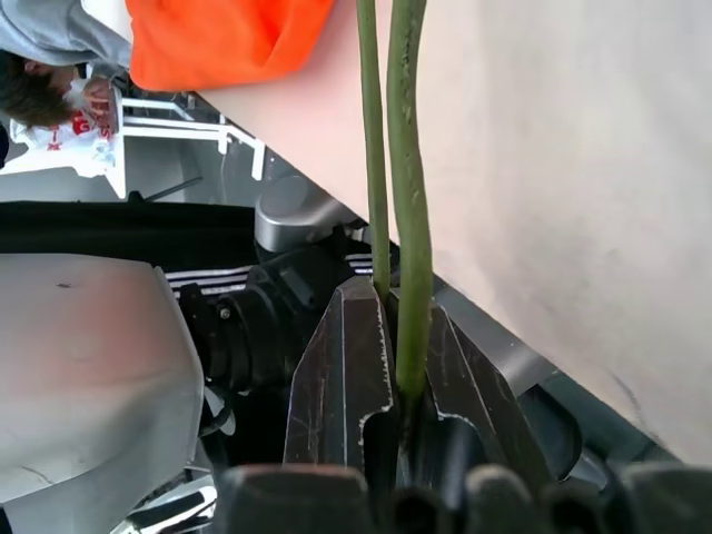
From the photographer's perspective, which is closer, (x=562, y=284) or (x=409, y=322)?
(x=409, y=322)

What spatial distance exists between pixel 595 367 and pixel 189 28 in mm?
261

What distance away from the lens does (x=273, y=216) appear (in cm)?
43.8

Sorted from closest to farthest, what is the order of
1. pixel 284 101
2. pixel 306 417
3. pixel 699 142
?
pixel 306 417, pixel 699 142, pixel 284 101

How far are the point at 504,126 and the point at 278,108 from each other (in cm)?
11.8

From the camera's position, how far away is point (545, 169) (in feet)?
0.35

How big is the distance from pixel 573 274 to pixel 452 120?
55 mm

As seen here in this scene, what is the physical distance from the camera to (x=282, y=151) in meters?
0.20

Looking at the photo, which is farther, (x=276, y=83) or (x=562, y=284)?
(x=276, y=83)

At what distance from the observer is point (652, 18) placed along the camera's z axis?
0.09m

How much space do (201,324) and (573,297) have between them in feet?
0.84

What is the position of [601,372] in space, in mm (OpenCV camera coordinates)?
(59, 25, 102)

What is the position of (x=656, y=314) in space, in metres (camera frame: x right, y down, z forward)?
(0.065, 0.010, 0.092)

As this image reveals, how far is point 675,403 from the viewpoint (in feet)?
0.30

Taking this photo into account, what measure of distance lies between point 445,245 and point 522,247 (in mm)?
25

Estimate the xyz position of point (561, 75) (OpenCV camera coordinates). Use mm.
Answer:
(49, -45, 102)

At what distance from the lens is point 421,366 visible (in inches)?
2.52

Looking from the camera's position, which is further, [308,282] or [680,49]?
[308,282]

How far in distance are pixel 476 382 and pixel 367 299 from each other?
0.03 m

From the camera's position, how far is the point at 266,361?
31.5cm

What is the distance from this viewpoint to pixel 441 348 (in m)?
0.07

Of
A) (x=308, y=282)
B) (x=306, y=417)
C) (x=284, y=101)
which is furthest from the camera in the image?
(x=308, y=282)

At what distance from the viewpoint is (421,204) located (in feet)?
0.20
